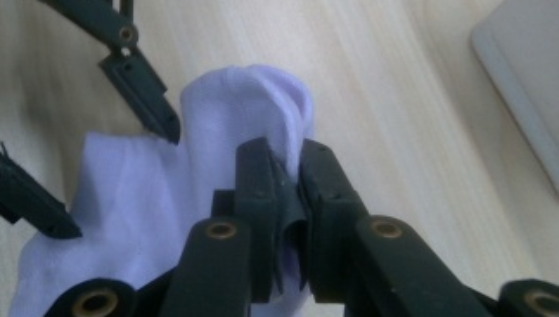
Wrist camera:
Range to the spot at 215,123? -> 4 inches
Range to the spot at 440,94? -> 8 inches
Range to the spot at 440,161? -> 7 inches
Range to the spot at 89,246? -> 5 inches
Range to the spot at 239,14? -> 7 inches
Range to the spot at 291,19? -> 8 inches
